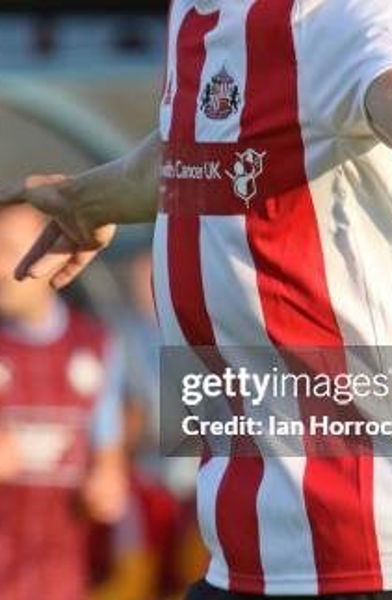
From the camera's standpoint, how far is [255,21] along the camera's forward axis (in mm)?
6084

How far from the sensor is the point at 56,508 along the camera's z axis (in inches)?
479

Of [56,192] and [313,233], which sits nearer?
[313,233]

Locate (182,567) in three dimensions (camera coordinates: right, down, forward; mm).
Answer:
(-35, 723, 12861)

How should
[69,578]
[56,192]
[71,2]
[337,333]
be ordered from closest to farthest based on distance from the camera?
[337,333], [56,192], [69,578], [71,2]

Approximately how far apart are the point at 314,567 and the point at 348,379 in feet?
0.89

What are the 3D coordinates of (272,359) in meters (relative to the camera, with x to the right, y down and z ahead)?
(0.10, 0.08, 6.10)

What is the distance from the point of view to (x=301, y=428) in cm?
605

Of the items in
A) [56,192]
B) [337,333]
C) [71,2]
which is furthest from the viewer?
[71,2]

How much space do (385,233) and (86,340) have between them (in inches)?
252

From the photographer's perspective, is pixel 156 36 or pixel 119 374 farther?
pixel 156 36

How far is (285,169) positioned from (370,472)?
40 cm

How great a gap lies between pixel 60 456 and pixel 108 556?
562 mm

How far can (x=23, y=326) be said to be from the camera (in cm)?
1226

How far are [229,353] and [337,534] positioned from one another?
1.10ft

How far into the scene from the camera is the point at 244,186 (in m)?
6.08

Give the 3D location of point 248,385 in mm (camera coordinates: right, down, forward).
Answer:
(68, 111, 6171)

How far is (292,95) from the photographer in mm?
5913

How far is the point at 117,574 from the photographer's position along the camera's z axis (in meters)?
12.7

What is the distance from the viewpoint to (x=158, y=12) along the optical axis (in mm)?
29914

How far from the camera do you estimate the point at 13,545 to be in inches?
473

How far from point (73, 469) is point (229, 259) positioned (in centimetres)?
610

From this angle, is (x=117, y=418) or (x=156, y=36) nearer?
(x=117, y=418)
